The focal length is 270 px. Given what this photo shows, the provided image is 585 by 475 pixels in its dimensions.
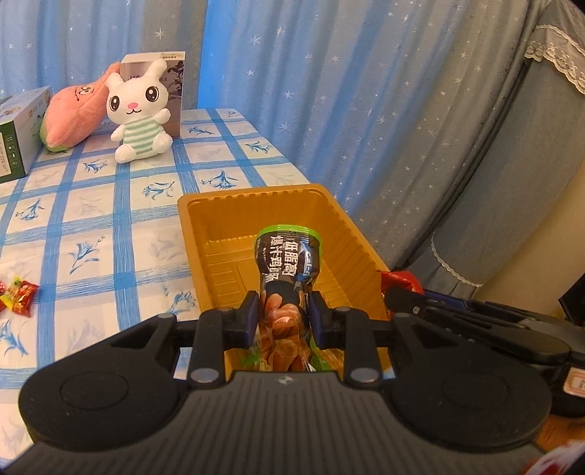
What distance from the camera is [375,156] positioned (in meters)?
1.006

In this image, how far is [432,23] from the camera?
61.7 centimetres

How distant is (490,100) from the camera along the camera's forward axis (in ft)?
2.564

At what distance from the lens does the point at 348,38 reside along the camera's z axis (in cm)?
61.8

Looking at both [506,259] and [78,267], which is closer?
[78,267]

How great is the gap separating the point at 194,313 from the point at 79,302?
0.492 ft

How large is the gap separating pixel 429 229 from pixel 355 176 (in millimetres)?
522

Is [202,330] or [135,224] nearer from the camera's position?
[202,330]

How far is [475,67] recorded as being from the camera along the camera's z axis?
73.2 cm

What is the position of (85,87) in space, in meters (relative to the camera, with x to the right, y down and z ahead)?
(-0.446, -0.321, 0.423)

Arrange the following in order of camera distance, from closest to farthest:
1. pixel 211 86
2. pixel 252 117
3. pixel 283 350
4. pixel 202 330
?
pixel 202 330
pixel 283 350
pixel 211 86
pixel 252 117

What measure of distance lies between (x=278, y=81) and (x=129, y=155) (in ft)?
1.606

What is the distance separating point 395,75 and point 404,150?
1.163 feet

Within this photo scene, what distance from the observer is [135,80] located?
15.48 inches

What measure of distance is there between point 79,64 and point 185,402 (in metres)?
0.908

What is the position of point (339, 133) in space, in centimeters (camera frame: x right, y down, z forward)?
(18.9, -34.1, 90.1)

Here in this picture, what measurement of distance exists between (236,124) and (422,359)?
2.294 feet

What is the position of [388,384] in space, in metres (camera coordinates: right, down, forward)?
(0.025, 0.038, 0.057)

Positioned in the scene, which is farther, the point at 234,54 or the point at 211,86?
the point at 211,86

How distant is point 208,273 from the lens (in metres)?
0.312

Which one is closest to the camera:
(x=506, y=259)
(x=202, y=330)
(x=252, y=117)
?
(x=202, y=330)

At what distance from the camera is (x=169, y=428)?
40 mm

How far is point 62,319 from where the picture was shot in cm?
22.8
